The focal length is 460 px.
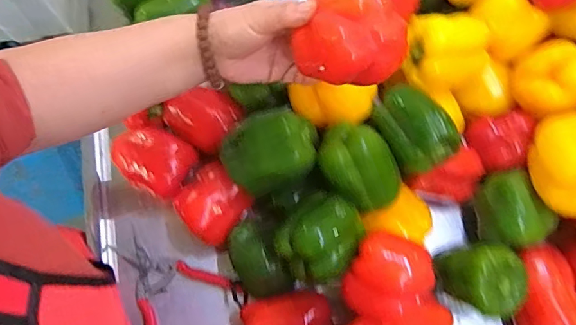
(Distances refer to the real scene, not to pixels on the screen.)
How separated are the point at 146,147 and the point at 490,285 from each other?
0.41m

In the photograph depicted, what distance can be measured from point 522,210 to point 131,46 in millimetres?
438

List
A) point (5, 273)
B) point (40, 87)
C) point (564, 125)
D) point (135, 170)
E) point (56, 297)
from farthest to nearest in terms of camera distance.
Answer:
point (135, 170)
point (564, 125)
point (40, 87)
point (56, 297)
point (5, 273)

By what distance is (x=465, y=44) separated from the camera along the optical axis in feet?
1.67

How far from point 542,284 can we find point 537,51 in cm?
25.7

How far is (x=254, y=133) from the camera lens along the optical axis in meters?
0.47

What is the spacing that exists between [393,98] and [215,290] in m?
0.32

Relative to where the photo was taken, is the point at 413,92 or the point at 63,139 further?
the point at 413,92

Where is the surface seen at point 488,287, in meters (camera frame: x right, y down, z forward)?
(0.201, 0.125, 0.481)

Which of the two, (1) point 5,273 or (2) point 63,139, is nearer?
(1) point 5,273

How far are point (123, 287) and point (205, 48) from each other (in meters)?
0.32

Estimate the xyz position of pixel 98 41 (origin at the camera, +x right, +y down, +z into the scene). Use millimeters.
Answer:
(-171, -109, 409)

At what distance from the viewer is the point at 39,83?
393mm

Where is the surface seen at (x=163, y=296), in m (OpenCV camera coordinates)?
(-0.153, 0.163, 0.566)

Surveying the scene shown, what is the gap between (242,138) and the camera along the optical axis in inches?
19.04

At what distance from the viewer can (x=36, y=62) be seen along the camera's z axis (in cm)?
39.2

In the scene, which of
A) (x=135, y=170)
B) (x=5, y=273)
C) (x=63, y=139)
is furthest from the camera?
(x=135, y=170)

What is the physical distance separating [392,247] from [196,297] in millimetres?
265

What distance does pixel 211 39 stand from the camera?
0.40 meters

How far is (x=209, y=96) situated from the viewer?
0.57 meters

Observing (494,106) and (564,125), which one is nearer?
(564,125)

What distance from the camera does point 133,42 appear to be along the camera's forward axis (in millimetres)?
406

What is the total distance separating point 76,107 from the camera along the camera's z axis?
1.339 feet
